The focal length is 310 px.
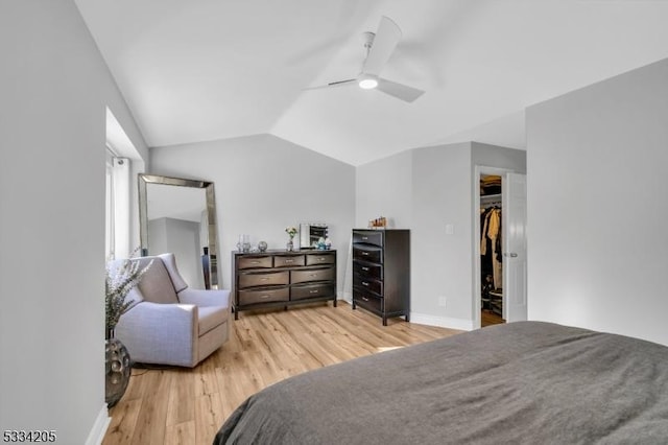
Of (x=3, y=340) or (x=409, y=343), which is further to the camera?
(x=409, y=343)

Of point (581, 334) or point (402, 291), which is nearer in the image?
point (581, 334)

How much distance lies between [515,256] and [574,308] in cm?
139

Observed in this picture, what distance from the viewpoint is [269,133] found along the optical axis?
15.6ft

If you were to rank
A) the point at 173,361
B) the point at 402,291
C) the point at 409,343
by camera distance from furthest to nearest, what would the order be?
1. the point at 402,291
2. the point at 409,343
3. the point at 173,361

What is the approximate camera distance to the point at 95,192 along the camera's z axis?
5.54ft

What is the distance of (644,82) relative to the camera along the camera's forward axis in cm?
201

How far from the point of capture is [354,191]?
5.28 metres

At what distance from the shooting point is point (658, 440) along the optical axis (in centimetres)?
71

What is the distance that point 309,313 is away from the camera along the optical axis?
4316mm

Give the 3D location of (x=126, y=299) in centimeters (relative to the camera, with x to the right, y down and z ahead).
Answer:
(-173, 64, 259)

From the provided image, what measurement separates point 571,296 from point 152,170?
15.9 ft

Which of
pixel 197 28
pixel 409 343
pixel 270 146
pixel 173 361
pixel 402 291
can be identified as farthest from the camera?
pixel 270 146

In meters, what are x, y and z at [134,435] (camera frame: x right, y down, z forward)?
(-1.15, 1.22, 1.77)

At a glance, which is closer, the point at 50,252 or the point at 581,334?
the point at 50,252

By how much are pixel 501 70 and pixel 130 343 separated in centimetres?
364

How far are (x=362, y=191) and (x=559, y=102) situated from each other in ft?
9.77

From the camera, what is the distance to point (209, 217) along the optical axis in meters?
4.36

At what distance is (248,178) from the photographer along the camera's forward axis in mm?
4641

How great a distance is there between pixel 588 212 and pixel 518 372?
184 cm

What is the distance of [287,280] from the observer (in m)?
4.37

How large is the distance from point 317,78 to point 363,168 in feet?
7.25

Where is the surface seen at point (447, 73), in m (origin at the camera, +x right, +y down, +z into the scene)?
(0.92, -1.21, 2.53)
